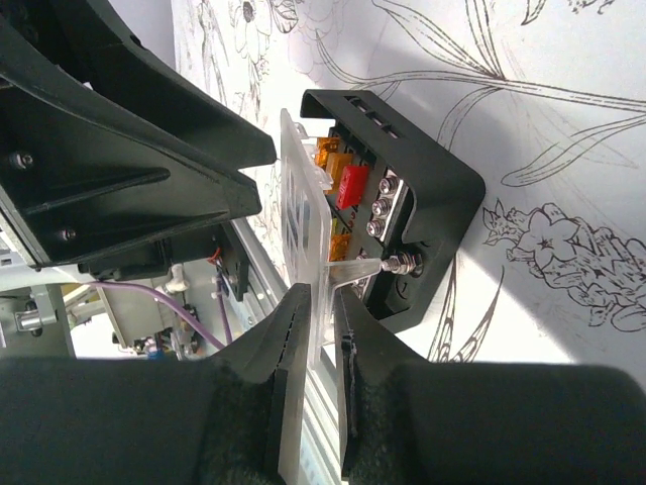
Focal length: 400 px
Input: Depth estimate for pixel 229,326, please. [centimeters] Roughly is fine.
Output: 52cm
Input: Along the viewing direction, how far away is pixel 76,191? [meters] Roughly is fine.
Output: 0.14m
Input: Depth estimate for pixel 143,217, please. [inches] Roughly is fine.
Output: 6in
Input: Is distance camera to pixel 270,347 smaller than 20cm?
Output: yes
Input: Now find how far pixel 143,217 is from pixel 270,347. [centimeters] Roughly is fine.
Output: 10cm
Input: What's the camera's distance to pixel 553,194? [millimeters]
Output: 119mm
